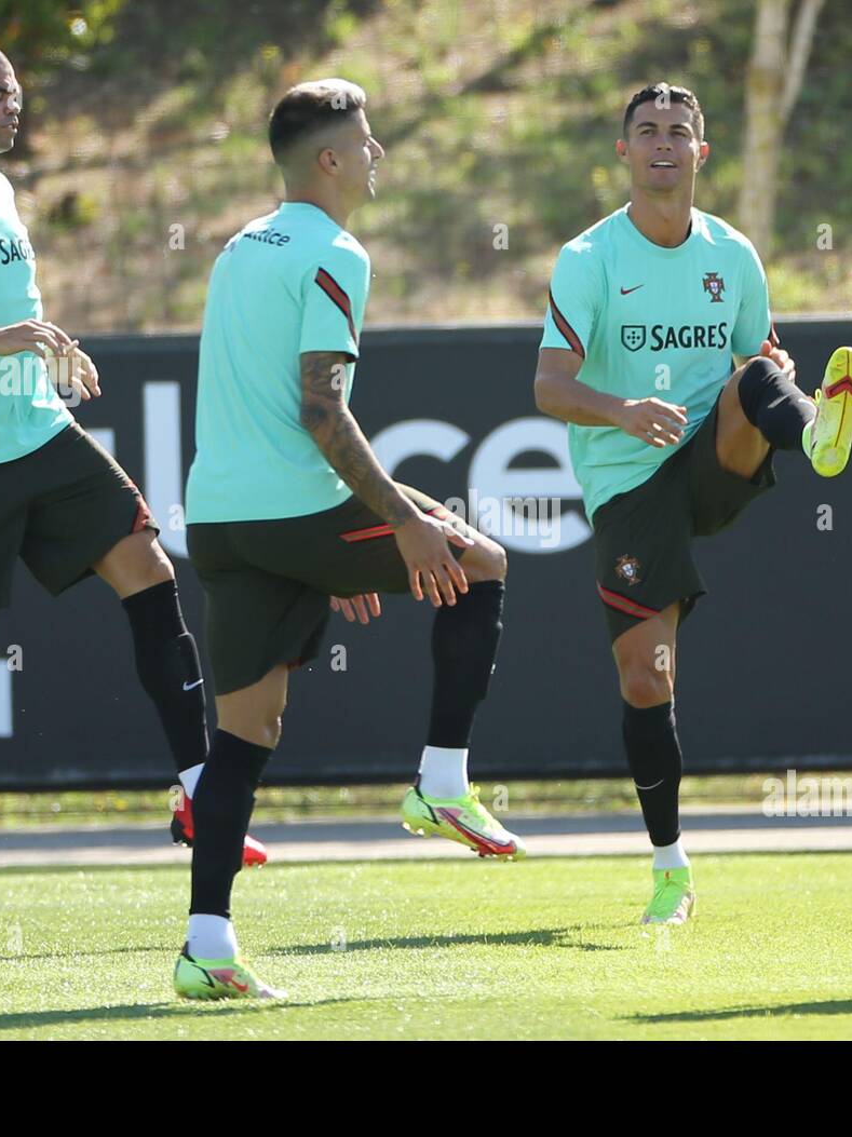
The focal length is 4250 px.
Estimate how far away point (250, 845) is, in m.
12.195
